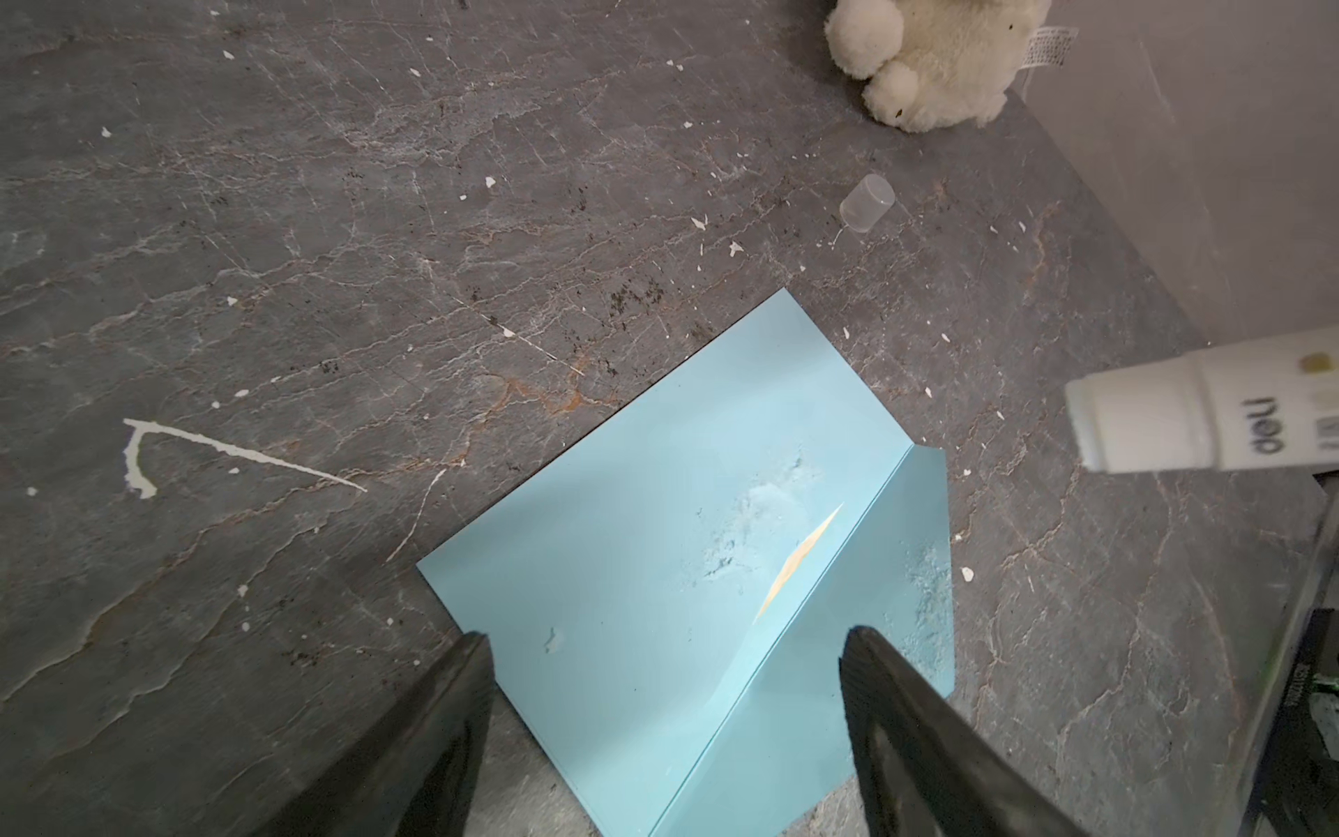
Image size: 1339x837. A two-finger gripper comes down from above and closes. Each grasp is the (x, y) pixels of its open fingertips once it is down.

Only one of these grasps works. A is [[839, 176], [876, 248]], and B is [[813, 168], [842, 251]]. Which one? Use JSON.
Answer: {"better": "A", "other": "misses"}

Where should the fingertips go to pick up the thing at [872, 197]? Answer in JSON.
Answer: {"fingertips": [[836, 186], [885, 236]]}

